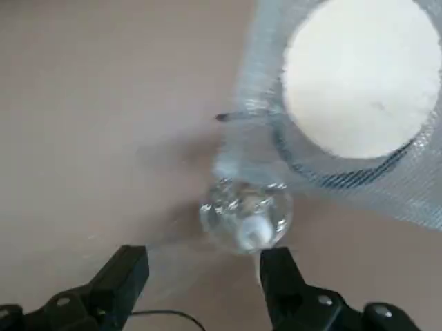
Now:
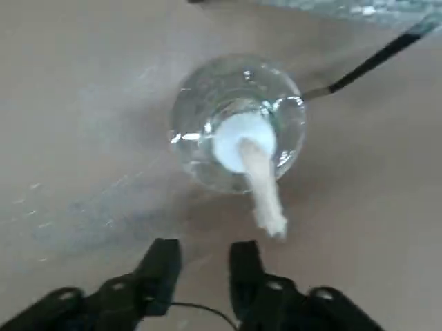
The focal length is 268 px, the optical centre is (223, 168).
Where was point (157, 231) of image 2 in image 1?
[182, 271]
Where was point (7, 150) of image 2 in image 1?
[80, 205]
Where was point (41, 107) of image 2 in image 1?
[109, 177]
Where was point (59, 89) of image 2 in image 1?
[124, 165]
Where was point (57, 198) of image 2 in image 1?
[110, 241]
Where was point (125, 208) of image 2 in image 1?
[160, 252]
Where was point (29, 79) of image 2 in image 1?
[104, 157]
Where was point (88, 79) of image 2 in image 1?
[145, 160]
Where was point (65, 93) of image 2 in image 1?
[128, 168]
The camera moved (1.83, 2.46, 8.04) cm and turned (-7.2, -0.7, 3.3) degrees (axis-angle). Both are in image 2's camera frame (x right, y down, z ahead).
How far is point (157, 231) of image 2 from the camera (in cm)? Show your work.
In image 1: (182, 271)
Lens distortion: small
With the camera's turn undone = (182, 271) rotated by (7.2, 0.7, -3.3) degrees = (192, 236)
Disparity in x = 192 - 157 = 35 px
Pixels from centre = 192 - 223 = -31 px
Depth = (focal length * move right - pixels from centre * move ahead) / disparity = (268 * 1.83 - (-31) * 8.04) / 35 = (490.44 - (-249.24)) / 35 = 739.68 / 35 = 21.1 cm
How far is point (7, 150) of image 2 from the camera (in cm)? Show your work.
In image 1: (80, 205)
Lens distortion: small
With the camera's turn undone = (80, 205) rotated by (7.2, 0.7, -3.3) degrees = (87, 179)
Disparity in x = 87 - 7 = 80 px
Pixels from centre = 87 - 223 = -136 px
Depth = (focal length * move right - pixels from centre * move ahead) / disparity = (268 * 1.83 - (-136) * 8.04) / 80 = (490.44 - (-1093.44)) / 80 = 1583.88 / 80 = 19.8 cm
